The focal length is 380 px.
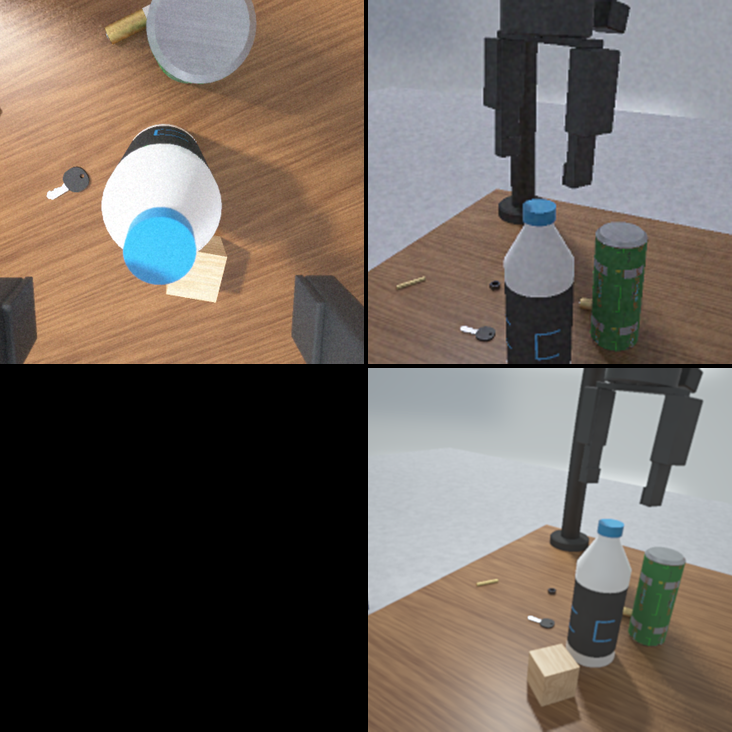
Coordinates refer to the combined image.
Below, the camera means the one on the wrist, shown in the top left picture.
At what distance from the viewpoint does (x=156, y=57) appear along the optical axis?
186 mm

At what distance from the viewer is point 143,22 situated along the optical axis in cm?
29.1

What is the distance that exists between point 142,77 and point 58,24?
0.256 feet

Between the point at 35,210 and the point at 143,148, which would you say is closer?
the point at 143,148

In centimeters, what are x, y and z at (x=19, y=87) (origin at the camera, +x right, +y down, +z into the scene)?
(-13.5, -7.9, 31.2)

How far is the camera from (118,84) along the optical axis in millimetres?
314

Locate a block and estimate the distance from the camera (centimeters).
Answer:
(202, 274), 31.4 centimeters

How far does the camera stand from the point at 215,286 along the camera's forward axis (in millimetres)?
317

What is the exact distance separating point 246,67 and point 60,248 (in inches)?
9.01

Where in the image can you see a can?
(200, 25)

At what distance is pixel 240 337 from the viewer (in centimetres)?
37.9

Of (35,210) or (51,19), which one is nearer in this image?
(51,19)

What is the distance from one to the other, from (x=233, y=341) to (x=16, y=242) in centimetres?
22.9

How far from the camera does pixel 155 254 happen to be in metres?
0.156

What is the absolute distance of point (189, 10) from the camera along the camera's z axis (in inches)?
7.01

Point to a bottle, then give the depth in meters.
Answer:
(160,186), 0.180 meters

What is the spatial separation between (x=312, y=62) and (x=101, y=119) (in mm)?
182

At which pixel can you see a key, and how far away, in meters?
(71,182), 0.331 meters

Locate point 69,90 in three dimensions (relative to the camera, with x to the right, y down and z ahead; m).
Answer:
(-0.093, -0.076, 0.314)

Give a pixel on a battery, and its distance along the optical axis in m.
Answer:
(127, 26), 0.290 m

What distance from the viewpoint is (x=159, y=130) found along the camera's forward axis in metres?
0.283
